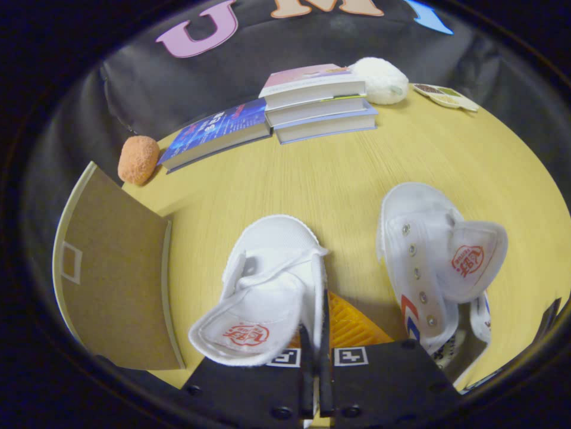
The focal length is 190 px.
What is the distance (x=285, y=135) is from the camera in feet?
0.984

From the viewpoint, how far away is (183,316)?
0.603 feet

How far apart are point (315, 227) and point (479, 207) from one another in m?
0.205

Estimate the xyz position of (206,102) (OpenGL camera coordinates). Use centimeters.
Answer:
(-31.7, 47.7, -57.7)

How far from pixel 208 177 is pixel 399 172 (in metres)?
0.292

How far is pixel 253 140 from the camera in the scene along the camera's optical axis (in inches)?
13.26

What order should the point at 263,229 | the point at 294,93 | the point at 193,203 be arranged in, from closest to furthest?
the point at 263,229, the point at 294,93, the point at 193,203

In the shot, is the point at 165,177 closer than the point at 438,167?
No

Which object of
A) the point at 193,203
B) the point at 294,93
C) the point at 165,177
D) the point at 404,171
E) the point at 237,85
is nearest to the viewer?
the point at 404,171

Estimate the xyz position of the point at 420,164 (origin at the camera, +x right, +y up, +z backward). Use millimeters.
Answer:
(175, 80, -207)

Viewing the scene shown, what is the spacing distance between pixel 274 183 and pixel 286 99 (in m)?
0.154

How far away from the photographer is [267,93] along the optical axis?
25.0 centimetres

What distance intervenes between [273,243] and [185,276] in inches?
5.56

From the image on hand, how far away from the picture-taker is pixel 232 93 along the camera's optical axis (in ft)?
1.857

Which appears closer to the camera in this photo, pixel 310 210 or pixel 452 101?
pixel 310 210

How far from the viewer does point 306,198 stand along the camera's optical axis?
0.225m

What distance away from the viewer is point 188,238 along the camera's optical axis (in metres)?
0.248

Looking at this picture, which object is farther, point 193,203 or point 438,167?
point 193,203

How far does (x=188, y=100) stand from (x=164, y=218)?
0.581 m

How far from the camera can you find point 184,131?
42.9cm

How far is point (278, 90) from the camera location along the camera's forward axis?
248 mm

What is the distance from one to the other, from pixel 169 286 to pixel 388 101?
0.515 m

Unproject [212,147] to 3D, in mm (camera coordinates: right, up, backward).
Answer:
(-148, 149, -344)
